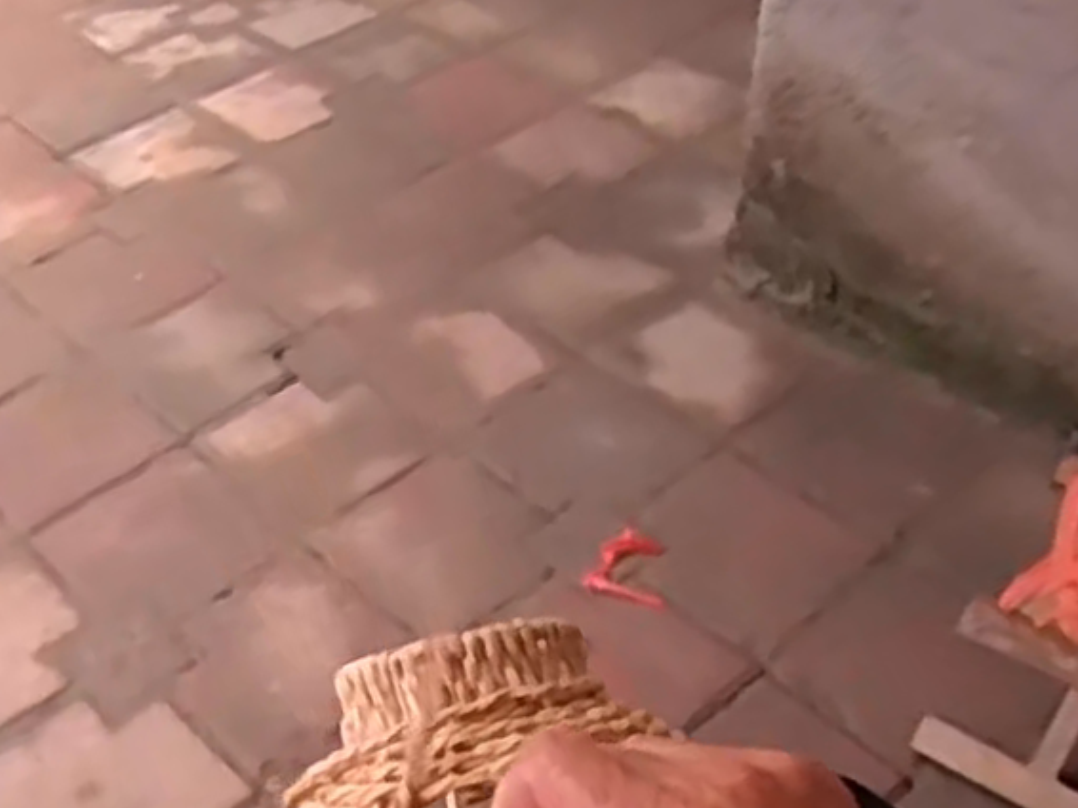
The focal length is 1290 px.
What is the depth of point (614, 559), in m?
1.220
